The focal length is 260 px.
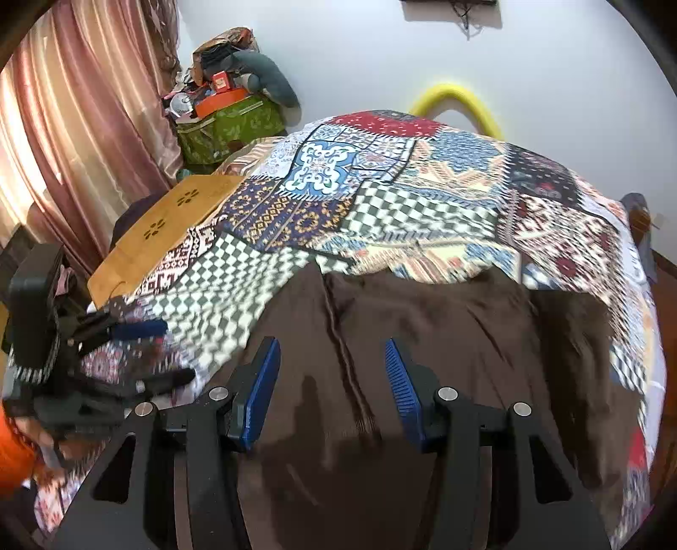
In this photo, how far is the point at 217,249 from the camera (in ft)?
1.36

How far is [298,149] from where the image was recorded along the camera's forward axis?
1.602 feet

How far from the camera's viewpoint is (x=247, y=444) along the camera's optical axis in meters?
0.06

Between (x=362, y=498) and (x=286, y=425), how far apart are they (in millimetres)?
67

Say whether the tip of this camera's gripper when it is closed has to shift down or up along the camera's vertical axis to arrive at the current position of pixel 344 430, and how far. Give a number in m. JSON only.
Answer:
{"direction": "down", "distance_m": 0.053}

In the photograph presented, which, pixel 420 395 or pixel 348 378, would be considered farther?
pixel 348 378

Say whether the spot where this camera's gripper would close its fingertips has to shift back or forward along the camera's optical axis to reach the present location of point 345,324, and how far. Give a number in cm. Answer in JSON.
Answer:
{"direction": "forward", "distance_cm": 5.8}

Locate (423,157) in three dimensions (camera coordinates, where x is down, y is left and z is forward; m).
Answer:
(-0.218, -0.164, 0.404)

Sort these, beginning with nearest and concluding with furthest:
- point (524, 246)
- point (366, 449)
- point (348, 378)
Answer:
point (366, 449)
point (348, 378)
point (524, 246)

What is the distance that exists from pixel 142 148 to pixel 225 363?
65.82 inches

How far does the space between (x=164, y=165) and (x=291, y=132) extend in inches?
33.76

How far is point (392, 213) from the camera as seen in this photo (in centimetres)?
33.3

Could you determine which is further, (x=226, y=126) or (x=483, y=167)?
(x=226, y=126)

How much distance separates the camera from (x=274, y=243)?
1.345ft

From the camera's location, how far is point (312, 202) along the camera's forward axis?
0.43 metres

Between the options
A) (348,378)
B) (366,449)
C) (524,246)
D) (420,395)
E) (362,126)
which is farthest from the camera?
(362,126)

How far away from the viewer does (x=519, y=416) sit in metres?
0.06

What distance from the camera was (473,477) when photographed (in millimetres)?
40

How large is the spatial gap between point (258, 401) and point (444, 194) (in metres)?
0.36

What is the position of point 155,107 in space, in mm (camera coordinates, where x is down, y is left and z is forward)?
(-1124, 1137, 1124)

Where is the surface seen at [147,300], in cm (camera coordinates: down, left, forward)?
(2.9, 27.5, 32.4)

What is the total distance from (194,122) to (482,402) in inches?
63.03

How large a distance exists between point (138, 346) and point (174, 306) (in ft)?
0.27

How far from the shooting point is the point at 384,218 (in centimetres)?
33.3

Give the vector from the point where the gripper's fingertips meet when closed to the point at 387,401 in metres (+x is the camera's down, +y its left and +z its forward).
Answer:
(0.038, -0.034, 0.017)

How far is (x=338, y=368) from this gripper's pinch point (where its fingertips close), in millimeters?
43

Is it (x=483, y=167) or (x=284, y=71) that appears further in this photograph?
(x=284, y=71)
